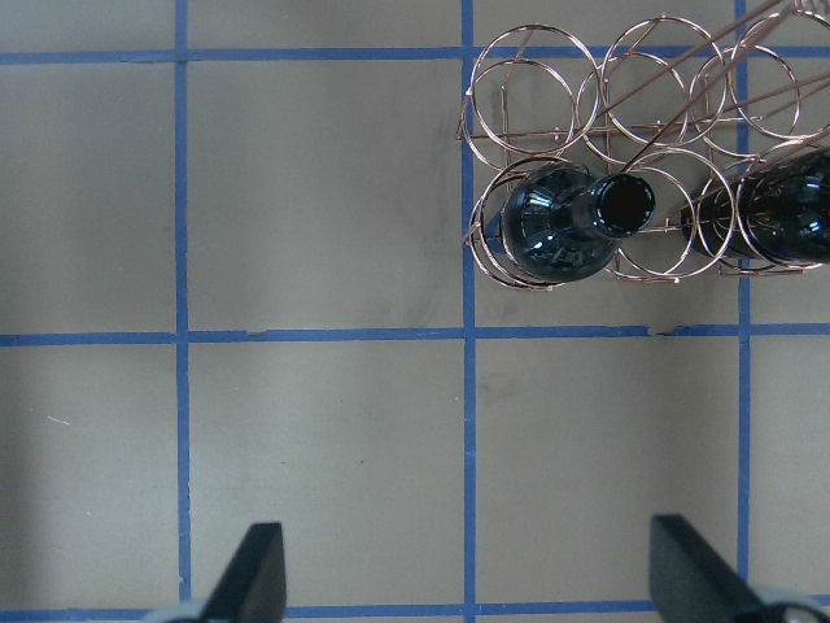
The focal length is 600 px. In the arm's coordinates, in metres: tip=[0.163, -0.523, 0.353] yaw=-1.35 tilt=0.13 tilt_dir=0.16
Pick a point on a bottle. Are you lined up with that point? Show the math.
Bottle: at (566, 219)
Where the gripper would land: (431, 395)
Gap right in the picture ~ 0.068 m
Gap up in the picture ~ 0.112 m
Picture right, in the arm's axes = (cos(yaw), sin(yaw)) = (cos(-1.35), sin(-1.35)) = (0.219, -0.976)
Picture up, in the arm's axes = (-sin(yaw), cos(yaw)) = (0.976, 0.219)
Move = gap right * picture right + gap up * picture up = 0.068 * (0.219, -0.976) + 0.112 * (0.976, 0.219) = (0.124, -0.042) m
Goal = tip + move = (0.163, -0.523) + (0.124, -0.042) = (0.287, -0.565) m
Distance to move = sqrt(0.124**2 + (-0.042)**2) = 0.131 m
Lined up (within 0.02 m)? 0.131 >= 0.02, so no
